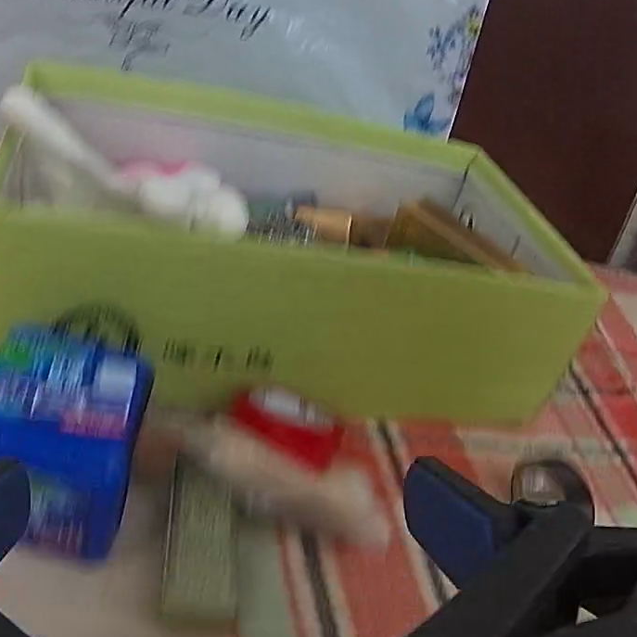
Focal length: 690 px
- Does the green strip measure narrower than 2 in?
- yes
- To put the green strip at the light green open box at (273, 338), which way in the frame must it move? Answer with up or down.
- up
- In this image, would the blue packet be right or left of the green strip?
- left
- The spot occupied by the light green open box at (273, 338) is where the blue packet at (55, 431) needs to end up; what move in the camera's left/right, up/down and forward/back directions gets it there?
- 2.7 in to the right, 0.9 in up, 3.0 in forward
